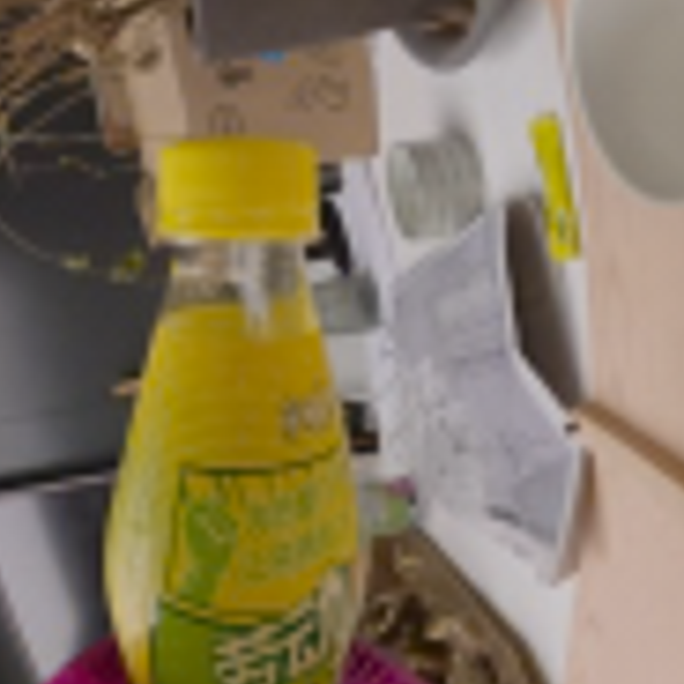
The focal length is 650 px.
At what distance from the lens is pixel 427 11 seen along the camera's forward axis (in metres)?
0.386

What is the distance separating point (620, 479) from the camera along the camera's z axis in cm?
37.2

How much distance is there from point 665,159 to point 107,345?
94.58 inches

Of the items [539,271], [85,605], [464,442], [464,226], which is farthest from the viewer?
[85,605]

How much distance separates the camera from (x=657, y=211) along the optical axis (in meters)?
0.297

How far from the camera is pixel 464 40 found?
0.371 meters

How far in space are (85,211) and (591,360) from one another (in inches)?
88.04

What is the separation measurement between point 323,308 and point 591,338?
531 mm

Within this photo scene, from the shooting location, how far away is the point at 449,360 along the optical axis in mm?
627

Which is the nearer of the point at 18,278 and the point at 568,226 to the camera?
the point at 568,226

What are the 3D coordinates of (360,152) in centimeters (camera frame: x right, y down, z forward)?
(2.7, -22.3, 74.7)

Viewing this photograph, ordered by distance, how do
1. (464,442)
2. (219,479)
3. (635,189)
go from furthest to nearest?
(464,442)
(635,189)
(219,479)

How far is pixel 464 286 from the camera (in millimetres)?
532

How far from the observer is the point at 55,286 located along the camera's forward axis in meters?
2.296

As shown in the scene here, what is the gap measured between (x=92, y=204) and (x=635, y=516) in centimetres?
229.4

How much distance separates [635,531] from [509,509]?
185 mm

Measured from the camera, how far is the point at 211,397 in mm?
105

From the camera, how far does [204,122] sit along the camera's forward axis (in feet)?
2.200

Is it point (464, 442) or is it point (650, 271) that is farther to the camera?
point (464, 442)

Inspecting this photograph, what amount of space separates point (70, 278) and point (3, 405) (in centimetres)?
58.6

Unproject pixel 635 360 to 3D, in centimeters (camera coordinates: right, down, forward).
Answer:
(16.7, 0.8, 34.1)

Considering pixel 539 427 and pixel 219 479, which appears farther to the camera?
pixel 539 427

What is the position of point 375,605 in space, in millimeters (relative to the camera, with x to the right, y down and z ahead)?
(48, 317, 746)
